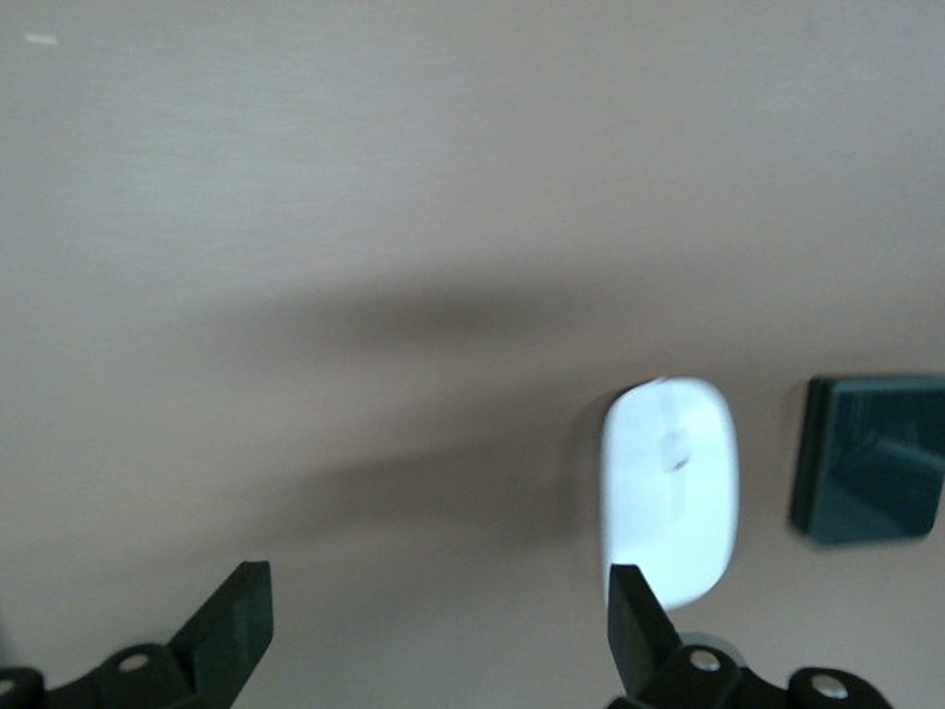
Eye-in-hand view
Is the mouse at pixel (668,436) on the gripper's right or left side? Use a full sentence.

Horizontally, the mouse at pixel (668,436) is offset from the gripper to the right.

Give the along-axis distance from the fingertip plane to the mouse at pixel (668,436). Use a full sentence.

Measured along the approach axis, the fingertips are short of the mouse at pixel (668,436) by 4 in.

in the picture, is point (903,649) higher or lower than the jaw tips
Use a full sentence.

In the picture, point (903,649) appears lower than the jaw tips.

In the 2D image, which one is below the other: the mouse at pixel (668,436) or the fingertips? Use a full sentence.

The fingertips appear below the mouse at pixel (668,436) in the 2D image.

